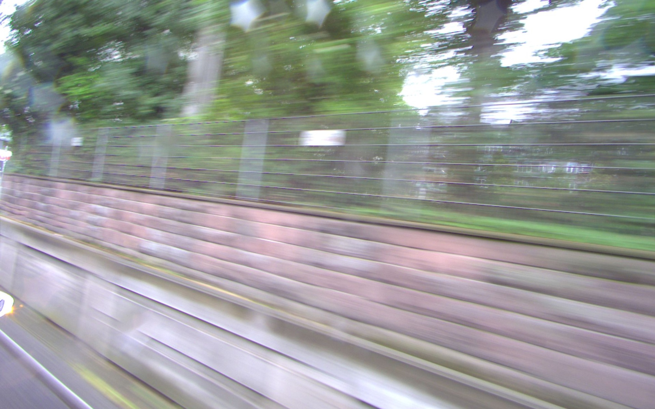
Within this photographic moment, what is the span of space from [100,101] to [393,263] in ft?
28.1

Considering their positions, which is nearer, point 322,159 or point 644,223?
point 644,223

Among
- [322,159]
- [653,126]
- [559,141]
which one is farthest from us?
[322,159]

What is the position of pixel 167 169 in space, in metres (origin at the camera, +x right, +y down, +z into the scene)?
(-3.10, -0.81, 6.47)

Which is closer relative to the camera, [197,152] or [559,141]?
[559,141]

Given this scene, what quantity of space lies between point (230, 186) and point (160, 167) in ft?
6.49

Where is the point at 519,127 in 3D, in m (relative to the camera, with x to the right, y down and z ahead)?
(1.89, -0.82, 3.35)

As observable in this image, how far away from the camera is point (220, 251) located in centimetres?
534

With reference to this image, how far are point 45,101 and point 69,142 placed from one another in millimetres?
1357

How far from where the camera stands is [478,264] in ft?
10.9

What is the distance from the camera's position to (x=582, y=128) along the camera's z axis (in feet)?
10.5

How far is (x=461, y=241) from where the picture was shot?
3482mm

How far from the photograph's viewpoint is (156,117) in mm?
7281

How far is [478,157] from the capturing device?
13.3ft

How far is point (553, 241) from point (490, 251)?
527 mm

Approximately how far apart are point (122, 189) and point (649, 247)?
27.2 ft

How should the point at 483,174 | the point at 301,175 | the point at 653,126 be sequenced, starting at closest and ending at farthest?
1. the point at 653,126
2. the point at 483,174
3. the point at 301,175

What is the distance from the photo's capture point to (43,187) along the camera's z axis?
30.8 ft

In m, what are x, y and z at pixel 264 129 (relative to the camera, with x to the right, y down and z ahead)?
(-1.03, -1.31, 5.41)

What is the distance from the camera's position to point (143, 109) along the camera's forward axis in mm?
7576

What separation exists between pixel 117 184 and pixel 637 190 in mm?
8468

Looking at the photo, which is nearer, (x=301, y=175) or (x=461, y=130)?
(x=461, y=130)

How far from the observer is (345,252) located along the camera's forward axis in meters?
4.17
